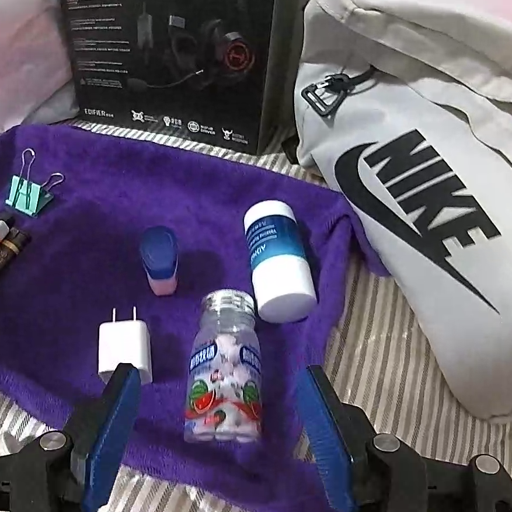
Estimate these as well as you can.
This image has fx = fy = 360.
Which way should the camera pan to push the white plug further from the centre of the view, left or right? right
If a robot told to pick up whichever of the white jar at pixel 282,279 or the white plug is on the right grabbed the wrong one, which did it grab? the white plug
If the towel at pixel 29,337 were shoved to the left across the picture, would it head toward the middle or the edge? the edge
